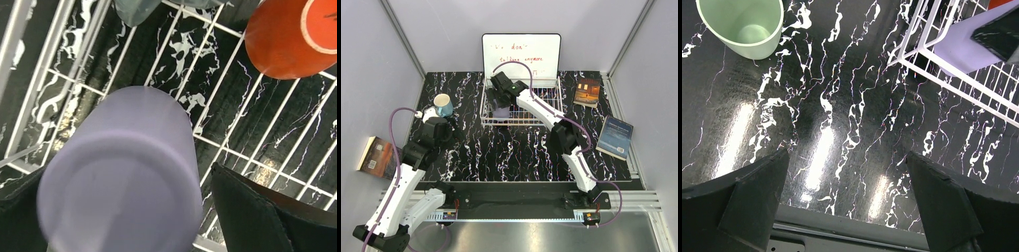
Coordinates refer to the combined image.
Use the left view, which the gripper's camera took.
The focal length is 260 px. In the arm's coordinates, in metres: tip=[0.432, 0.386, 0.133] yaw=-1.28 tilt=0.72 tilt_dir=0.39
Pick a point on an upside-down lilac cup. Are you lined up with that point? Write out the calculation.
Upside-down lilac cup: at (121, 200)
Spot straight below the gripper: (134, 169)
Gap right in the image ≈ 0.002 m
Gap up in the image ≈ 0.007 m (measured in the arm's xy plane; from this camera angle, the point appears below the landing spot)
Image right, in the arm's axes = (cos(yaw), sin(yaw)) = (cos(-1.28), sin(-1.28)) = (0.287, -0.958)
Image up, in the arm's axes = (-sin(yaw), cos(yaw)) = (0.958, 0.287)
Move = gap right × image right + gap up × image up = 0.002 × (0.287, -0.958) + 0.007 × (0.958, 0.287) = (0.007, 0.000) m
Goal = tip + move = (0.432, 0.386) + (0.007, 0.000) = (0.439, 0.386) m
Distance to move = √(0.007² + 0.000²) = 0.007 m
Lined up (within 0.02 m)? 0.007 < 0.02, so yes
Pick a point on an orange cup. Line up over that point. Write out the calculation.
Orange cup: at (292, 27)
Spot straight below the gripper: (134, 169)
Gap right in the image ≈ 0.090 m
Gap up in the image ≈ 0.082 m
Image right, in the arm's axes = (cos(yaw), sin(yaw)) = (cos(-1.28), sin(-1.28)) = (0.287, -0.958)
Image up, in the arm's axes = (-sin(yaw), cos(yaw)) = (0.958, 0.287)
Move = gap right × image right + gap up × image up = 0.090 × (0.287, -0.958) + 0.082 × (0.958, 0.287) = (0.104, -0.063) m
Goal = tip + move = (0.432, 0.386) + (0.104, -0.063) = (0.536, 0.323) m
Distance to move = √(0.104² + (-0.063)²) = 0.122 m
Lined up before the move (within 0.02 m)? 0.122 ≥ 0.02, so no
